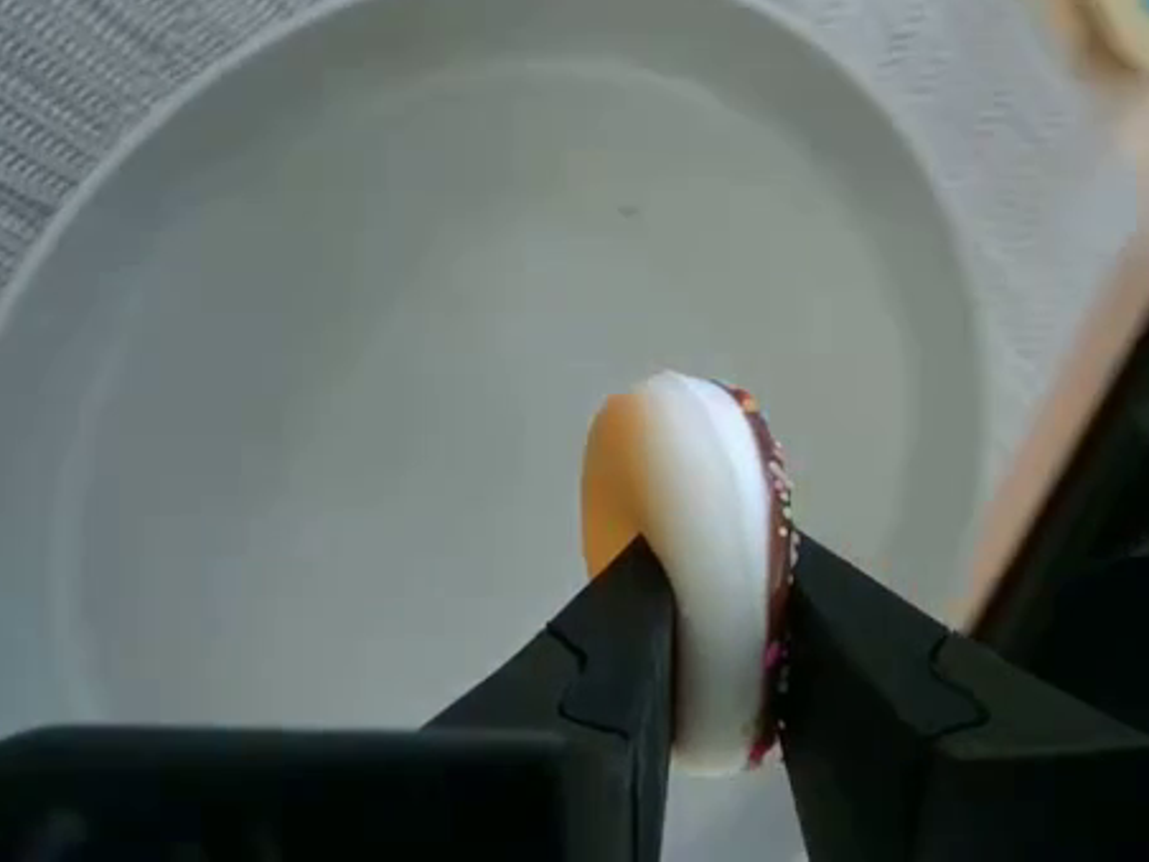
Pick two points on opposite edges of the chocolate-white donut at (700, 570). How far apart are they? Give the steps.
Actual size ~ 4.3 cm
Edges: (688, 377), (688, 771)
Size in the image = 771 - 377 = 394 px
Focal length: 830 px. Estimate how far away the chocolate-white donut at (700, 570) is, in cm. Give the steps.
Depth = focal length * actual size / size in the image = 830 * 4.3 / 394 = 9.1 cm
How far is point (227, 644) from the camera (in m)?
0.129
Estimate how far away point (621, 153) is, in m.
0.149
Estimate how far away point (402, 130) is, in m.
0.128
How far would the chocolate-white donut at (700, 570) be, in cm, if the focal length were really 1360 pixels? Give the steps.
Depth = focal length * actual size / size in the image = 1360 * 4.3 / 394 = 14.8 cm
